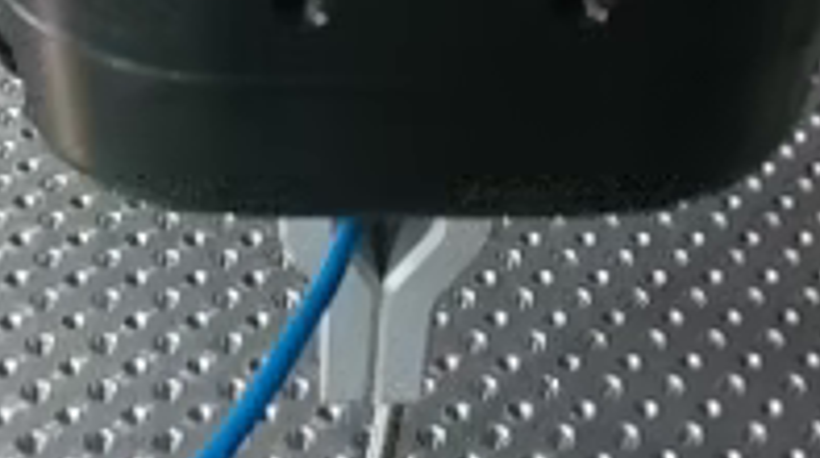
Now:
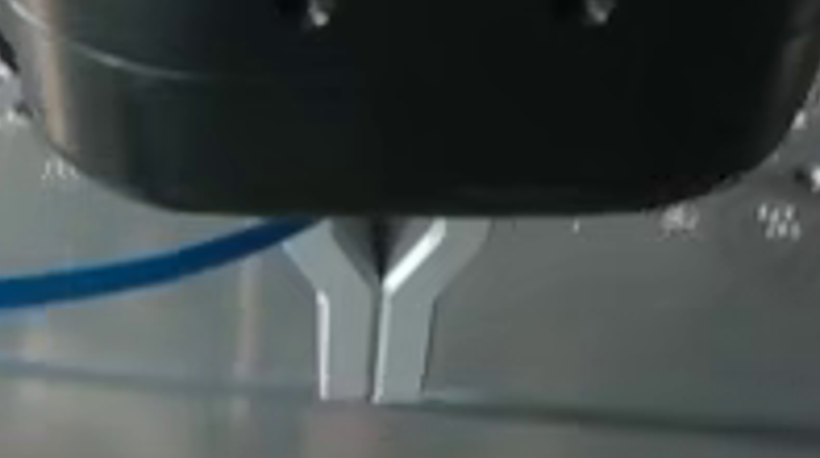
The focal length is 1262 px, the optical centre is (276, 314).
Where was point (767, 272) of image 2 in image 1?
out of view
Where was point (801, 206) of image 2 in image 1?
out of view
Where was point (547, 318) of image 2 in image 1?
out of view
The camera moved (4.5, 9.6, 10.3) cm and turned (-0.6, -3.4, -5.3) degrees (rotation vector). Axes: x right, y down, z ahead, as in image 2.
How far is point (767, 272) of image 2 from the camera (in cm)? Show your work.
Same point in image 1: out of view, so can't triangulate
Estimated depth: about 23.8 cm
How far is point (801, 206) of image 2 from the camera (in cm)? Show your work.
Same point in image 1: out of view, so can't triangulate
Estimated depth: about 25.2 cm
